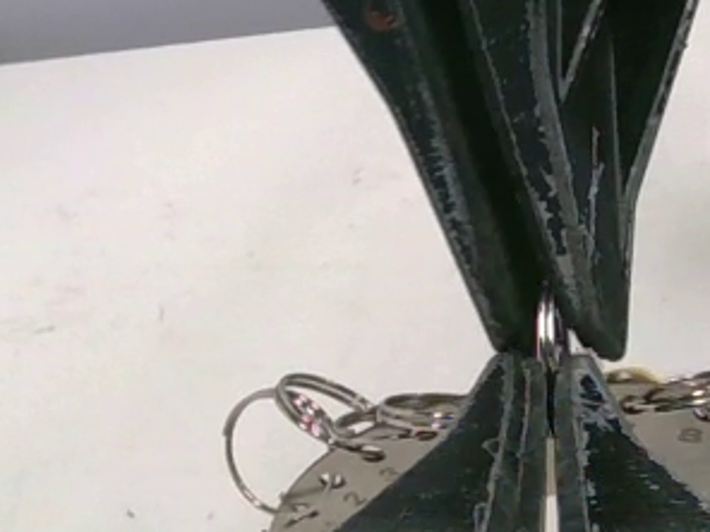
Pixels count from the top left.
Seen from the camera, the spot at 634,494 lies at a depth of 8.9 centimeters.
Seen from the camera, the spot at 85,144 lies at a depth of 71.9 centimeters.
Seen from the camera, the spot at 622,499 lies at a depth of 8.8 centimeters.
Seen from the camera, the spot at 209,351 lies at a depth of 53.5 centimeters.
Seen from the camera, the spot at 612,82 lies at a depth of 16.0 centimeters.
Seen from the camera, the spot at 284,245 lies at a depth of 57.8 centimeters.
